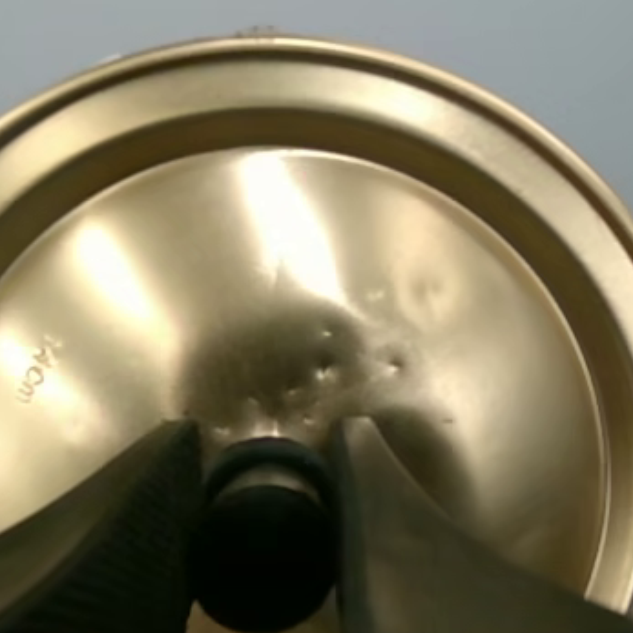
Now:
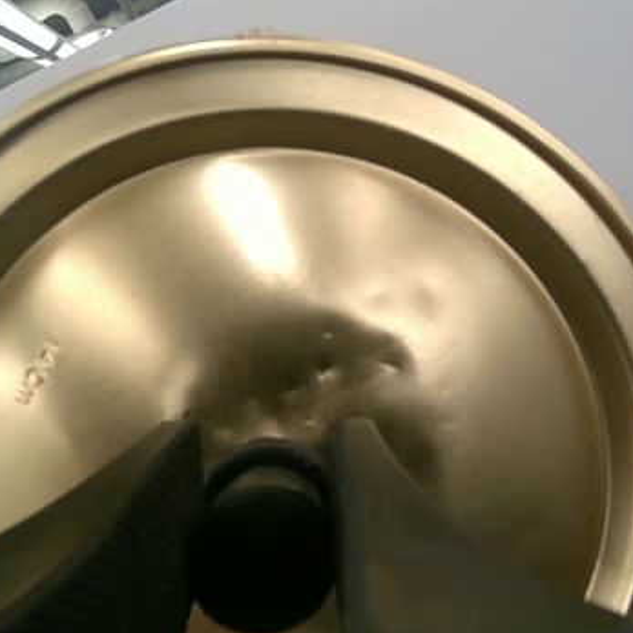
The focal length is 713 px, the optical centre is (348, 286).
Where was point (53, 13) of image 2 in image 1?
out of view
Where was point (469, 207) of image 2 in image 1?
moved
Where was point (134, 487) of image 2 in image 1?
on the gripper
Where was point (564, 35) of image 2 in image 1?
out of view
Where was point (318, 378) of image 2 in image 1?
moved
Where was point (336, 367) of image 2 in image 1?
moved
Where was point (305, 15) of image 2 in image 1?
out of view
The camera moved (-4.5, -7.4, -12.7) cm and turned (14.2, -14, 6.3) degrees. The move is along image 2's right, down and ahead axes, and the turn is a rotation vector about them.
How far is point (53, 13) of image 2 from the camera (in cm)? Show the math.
In image 1: out of view, so can't triangulate
Depth ≈ 328.6 cm
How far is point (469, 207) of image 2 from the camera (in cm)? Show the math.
In image 1: it moved, so can't triangulate
Depth ≈ 15.8 cm
